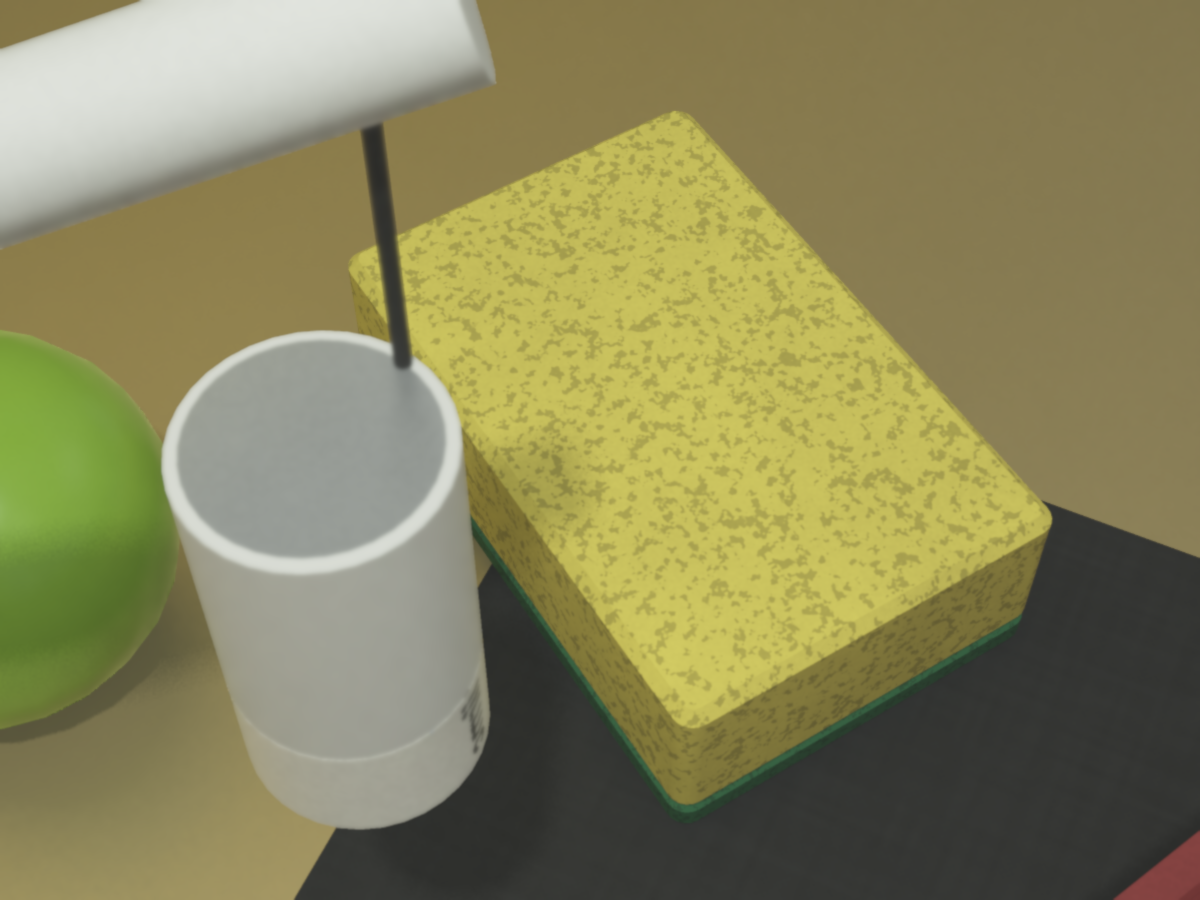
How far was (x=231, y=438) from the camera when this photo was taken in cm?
17.6

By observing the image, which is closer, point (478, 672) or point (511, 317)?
point (478, 672)

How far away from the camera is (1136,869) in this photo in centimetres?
32.8

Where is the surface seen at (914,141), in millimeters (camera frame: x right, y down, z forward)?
(66, -65, 424)

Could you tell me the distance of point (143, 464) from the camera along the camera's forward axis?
32.2 centimetres

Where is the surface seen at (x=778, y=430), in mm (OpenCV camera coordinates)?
(30, -3, 335)

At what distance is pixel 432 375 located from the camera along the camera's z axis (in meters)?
0.180

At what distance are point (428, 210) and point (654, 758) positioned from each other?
0.139 meters

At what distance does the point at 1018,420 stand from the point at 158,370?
0.164 meters

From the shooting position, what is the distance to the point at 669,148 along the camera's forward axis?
1.222 ft

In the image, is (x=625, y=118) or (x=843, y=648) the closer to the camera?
(x=843, y=648)

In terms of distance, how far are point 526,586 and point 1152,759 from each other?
0.109 metres

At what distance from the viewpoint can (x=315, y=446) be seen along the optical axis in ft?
0.576

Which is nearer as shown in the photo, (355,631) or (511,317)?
(355,631)

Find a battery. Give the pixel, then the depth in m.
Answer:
(335,572), 0.169 m

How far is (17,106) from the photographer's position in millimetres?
144

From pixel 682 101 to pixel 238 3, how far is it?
0.294m

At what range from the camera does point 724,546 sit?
322mm
